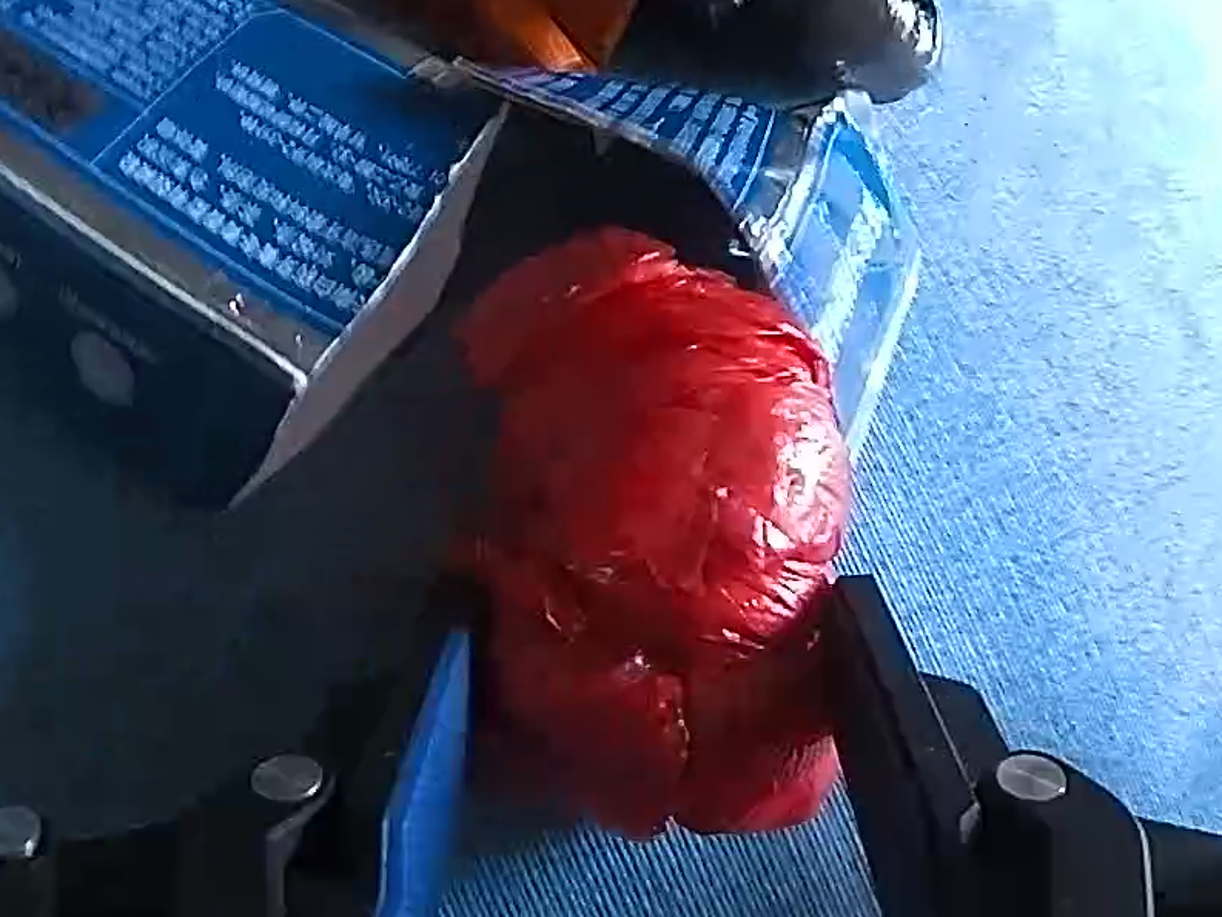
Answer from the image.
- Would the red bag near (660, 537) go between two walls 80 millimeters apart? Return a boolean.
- true
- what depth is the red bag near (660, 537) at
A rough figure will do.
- About 0.10 meters.
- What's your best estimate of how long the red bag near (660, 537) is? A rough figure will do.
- Approximately 0.07 meters.
